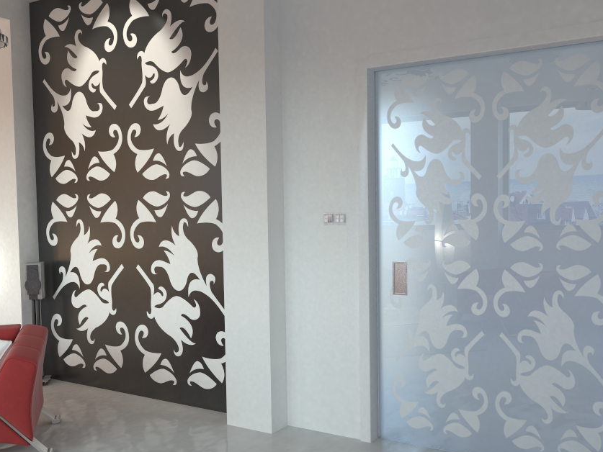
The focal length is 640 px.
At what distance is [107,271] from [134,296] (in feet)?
1.24

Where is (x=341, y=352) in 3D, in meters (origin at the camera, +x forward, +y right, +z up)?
(4.34, 0.28, -0.87)

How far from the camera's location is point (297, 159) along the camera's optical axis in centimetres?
449

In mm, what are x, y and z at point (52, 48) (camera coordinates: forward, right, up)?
(5865, -2245, 1599)

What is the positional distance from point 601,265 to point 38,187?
16.0ft

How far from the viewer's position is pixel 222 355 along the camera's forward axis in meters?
4.92

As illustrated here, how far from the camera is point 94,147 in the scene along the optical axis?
5612 millimetres

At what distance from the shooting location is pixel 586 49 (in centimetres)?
354

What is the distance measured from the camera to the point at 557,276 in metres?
3.65

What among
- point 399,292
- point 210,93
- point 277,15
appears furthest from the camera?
point 210,93

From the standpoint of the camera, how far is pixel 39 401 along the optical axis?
4.59m

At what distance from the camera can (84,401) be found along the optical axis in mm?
5289

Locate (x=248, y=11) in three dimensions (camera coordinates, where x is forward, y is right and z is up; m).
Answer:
(4.42, -0.36, 1.47)

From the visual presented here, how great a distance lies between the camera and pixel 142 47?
5.26 metres

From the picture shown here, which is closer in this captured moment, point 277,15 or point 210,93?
point 277,15

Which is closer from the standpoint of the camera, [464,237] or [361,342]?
[464,237]

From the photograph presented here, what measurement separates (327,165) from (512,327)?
1.60 m

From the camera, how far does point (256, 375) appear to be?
450 cm

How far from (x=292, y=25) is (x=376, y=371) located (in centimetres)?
245

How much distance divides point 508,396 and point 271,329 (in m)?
1.62

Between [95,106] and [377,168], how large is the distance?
106 inches

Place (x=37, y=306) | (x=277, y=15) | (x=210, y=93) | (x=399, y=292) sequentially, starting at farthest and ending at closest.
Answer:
(x=37, y=306)
(x=210, y=93)
(x=277, y=15)
(x=399, y=292)

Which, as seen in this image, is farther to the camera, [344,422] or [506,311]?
[344,422]
